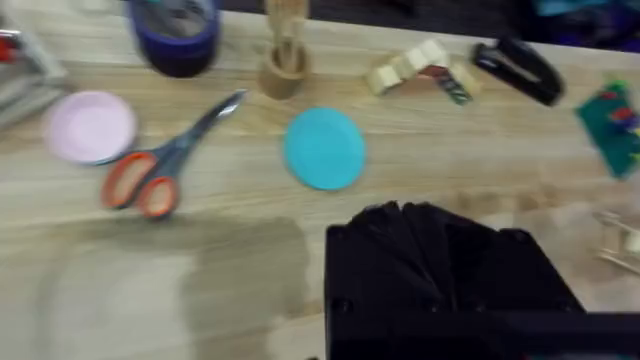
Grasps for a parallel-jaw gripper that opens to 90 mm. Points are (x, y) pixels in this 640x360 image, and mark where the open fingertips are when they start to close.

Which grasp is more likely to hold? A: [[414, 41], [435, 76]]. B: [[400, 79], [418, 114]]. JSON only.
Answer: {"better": "A", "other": "finger_hits_object"}

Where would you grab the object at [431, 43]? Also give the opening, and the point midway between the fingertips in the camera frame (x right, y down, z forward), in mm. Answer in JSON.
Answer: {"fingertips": [[396, 51], [414, 85]], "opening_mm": 57, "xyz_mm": [130, -169, 537]}

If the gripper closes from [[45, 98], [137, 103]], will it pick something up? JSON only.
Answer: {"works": false, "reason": "blocked"}

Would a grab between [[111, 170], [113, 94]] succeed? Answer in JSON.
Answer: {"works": false, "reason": "blocked"}

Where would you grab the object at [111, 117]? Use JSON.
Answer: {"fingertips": [[45, 132], [138, 129]]}

